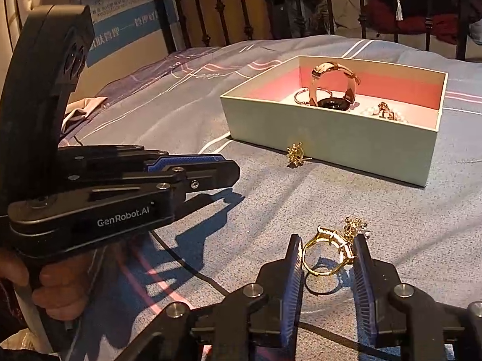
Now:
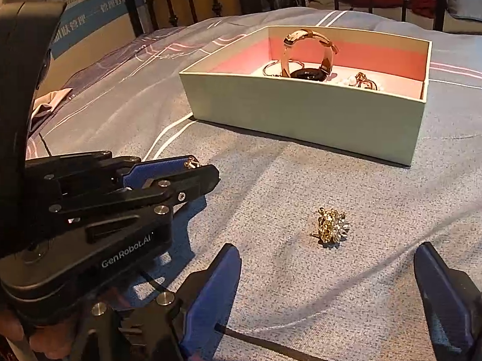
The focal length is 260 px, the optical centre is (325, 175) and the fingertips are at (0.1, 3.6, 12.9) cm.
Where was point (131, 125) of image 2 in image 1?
[171, 138]
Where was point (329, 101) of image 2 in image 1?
[353, 129]
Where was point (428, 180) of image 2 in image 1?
[440, 198]
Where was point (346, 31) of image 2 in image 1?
[369, 63]
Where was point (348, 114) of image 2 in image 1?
[370, 141]
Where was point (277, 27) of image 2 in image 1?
[306, 56]
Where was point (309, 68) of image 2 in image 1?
[334, 97]
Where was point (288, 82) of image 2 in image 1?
[316, 110]
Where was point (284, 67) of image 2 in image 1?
[312, 97]
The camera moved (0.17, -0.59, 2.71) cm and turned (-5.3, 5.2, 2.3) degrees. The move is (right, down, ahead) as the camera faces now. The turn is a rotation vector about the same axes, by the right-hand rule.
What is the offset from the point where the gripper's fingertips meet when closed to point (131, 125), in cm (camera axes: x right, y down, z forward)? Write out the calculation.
Match in image 1: (171, 138)
Lens distortion: too large to triangulate
Depth ≈ 21.5 cm
Right of the camera ≈ -20.6 cm
Down from the camera ≈ -5.3 cm
Offset = (right, down, depth) − fingertips = (-20.6, -5.3, 21.5) − (0.1, 3.6, 12.9) = (-20.7, -8.9, 8.6) cm
Would closing now pinch that exact spot? no
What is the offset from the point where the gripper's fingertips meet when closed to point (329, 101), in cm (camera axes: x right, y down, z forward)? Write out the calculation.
Match in image 1: (353, 129)
Lens distortion: small
Without the rotation = (353, 129) rotated by (5.3, -5.2, -2.3) degrees = (327, 103)
Disparity in x = 327 − 329 = -2 px, too small to triangulate
Depth ≈ 15.3 cm
Right of the camera = (x − centre x) × depth ÷ focal length = (329 − 325) × 15.3 ÷ 260 = 0.2 cm
Down from the camera = (y − centre y) × depth ÷ focal length = (101 − 175) × 15.3 ÷ 260 = -4.4 cm
Offset = (right, down, depth) − fingertips = (0.2, -4.4, 15.3) − (0.1, 3.6, 12.9) = (0.1, -8.0, 2.4) cm
Would closing now pinch that exact spot? no
